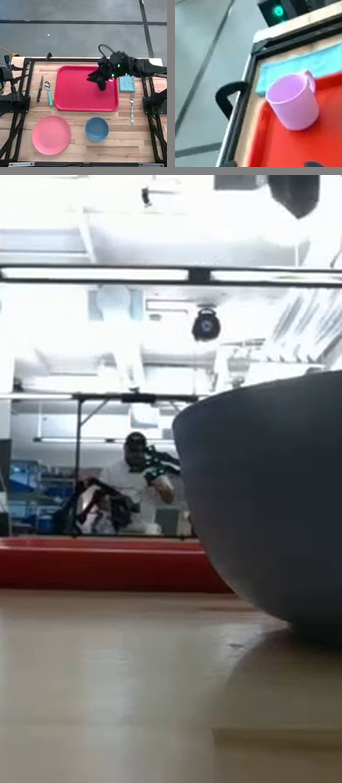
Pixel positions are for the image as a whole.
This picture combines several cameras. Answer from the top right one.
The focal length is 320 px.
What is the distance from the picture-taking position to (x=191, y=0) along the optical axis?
17.211 ft

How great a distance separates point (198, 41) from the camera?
378.8cm

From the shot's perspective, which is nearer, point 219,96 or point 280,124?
point 280,124

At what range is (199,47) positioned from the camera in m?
3.641

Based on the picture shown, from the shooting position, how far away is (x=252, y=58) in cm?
96.0

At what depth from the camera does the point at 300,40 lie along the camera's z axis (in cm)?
90.2

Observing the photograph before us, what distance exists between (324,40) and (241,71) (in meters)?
1.914

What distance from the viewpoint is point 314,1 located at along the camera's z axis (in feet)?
7.172

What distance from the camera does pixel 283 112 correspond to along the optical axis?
0.612 meters

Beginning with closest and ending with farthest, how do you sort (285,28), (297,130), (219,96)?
(297,130) < (219,96) < (285,28)

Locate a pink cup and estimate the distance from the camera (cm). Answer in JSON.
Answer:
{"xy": [293, 101], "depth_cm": 59.6}

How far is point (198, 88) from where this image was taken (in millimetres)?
2918

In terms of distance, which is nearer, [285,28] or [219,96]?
[219,96]

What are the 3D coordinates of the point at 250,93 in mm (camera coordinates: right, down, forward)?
(-23, 28, 835)

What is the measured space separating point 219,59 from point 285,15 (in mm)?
1132

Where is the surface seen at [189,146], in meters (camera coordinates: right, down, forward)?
(-0.512, 0.467, 2.294)

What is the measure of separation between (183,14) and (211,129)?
3.010 m

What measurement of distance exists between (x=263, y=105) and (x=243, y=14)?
122.67 inches
